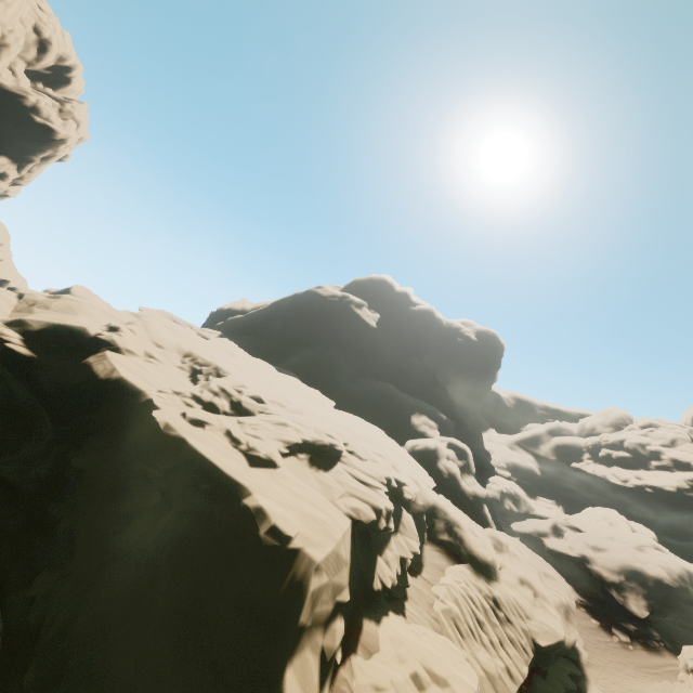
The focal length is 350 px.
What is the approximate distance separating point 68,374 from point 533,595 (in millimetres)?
29629

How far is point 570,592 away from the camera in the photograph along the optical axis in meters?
26.4

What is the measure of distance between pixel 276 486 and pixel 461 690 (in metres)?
10.4

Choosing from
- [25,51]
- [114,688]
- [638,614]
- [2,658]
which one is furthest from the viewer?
[25,51]

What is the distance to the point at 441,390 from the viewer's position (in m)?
57.0

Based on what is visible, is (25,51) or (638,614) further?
(25,51)

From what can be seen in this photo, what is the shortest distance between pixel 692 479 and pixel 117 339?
67.7m

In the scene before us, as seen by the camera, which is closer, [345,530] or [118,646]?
[118,646]

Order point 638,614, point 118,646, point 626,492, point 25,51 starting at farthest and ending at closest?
point 626,492, point 25,51, point 638,614, point 118,646

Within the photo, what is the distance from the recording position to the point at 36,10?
42531 millimetres

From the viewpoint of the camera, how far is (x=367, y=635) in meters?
13.0

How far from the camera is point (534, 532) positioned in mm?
40625

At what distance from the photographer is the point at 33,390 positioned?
14.7 meters

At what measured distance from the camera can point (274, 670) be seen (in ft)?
30.7

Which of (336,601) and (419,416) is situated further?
(419,416)

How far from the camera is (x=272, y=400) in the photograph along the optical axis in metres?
21.2

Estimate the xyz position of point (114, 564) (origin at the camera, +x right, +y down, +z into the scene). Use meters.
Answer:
(-7.24, 6.80, 10.80)

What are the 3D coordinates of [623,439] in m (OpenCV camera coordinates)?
(47.83, 16.01, 59.91)

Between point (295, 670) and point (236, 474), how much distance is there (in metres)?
5.91

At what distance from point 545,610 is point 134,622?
23847mm

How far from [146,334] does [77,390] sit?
5.46 meters

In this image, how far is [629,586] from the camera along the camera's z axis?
31.2 m

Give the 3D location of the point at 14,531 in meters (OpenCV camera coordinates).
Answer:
(-12.32, 6.85, 12.86)
